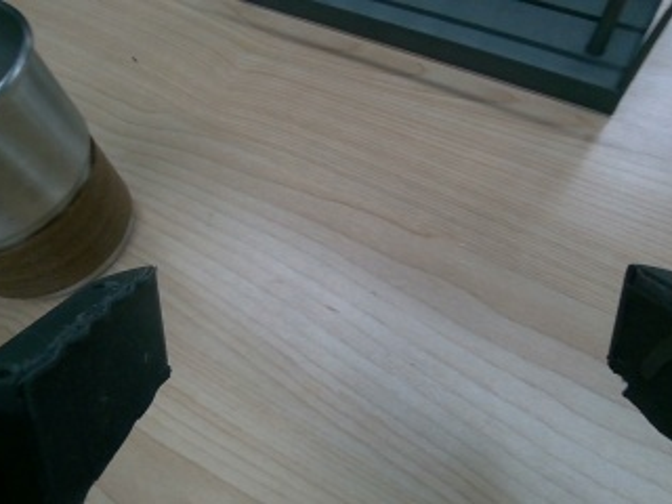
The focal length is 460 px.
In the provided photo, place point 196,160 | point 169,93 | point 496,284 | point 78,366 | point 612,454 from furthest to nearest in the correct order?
point 169,93 > point 196,160 > point 496,284 > point 612,454 > point 78,366

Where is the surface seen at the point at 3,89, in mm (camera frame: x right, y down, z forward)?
(-89, -44, 123)

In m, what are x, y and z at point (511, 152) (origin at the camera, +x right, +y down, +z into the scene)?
(0.081, -0.046, 0.208)

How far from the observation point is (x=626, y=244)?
17.8 cm

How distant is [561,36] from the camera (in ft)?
0.711

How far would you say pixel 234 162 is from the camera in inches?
8.56

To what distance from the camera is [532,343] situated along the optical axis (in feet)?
0.529

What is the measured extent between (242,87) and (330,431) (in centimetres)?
18.2

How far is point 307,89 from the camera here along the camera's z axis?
0.788ft

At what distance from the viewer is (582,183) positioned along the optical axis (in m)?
0.195

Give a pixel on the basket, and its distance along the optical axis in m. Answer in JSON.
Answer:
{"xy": [490, 53], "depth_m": 0.221}

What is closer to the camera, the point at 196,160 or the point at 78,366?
the point at 78,366

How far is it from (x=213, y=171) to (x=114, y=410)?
0.519 ft

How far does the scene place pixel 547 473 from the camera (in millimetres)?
140

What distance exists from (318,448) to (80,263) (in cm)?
11.4

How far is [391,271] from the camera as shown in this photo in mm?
181

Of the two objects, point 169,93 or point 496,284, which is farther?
point 169,93

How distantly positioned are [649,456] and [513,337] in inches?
2.10
